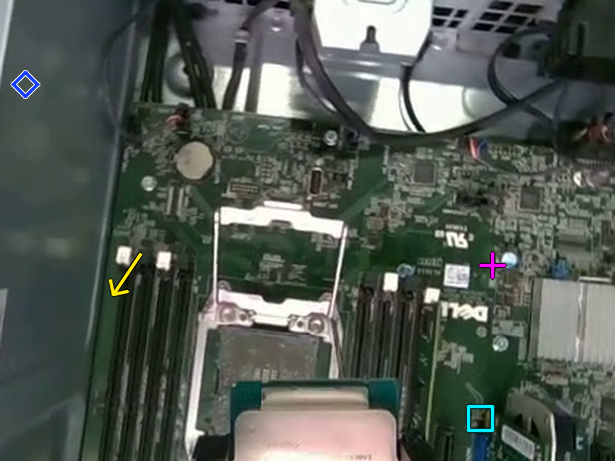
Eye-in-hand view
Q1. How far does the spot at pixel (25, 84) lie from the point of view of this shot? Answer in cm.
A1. 20.1

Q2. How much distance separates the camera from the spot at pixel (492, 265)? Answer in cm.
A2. 31.3

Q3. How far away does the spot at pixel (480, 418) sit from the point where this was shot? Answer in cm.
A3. 30.7

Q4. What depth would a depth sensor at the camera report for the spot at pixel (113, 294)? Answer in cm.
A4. 30.3

